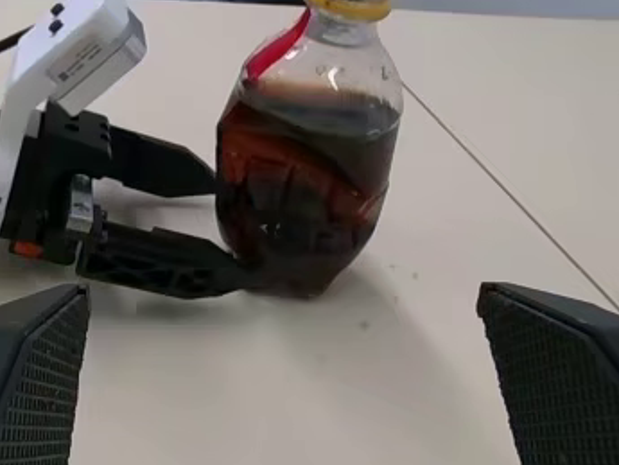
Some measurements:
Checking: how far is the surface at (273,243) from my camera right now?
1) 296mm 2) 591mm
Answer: 1
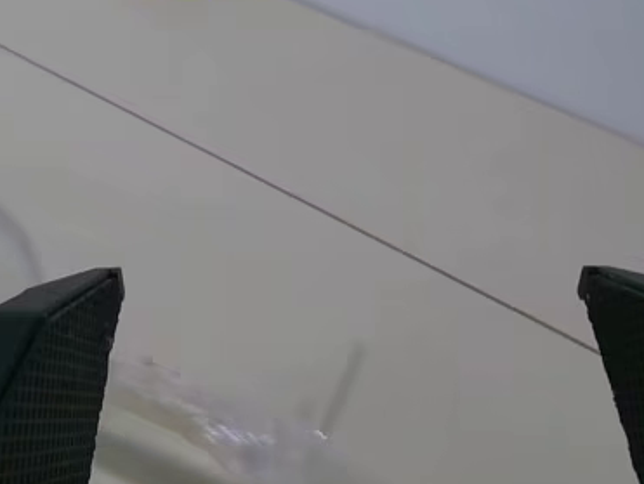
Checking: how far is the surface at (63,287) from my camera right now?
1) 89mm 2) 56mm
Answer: 1
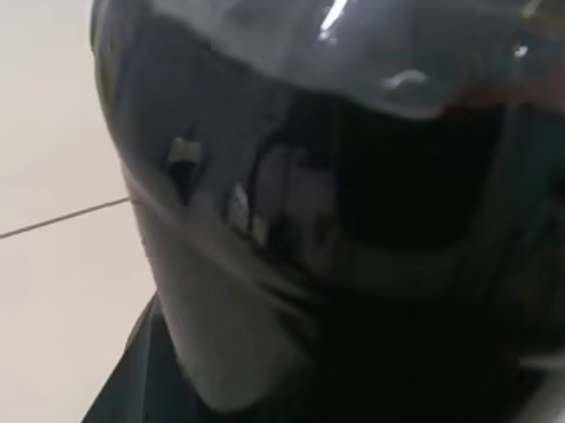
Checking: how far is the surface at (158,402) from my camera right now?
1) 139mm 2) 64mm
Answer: 2
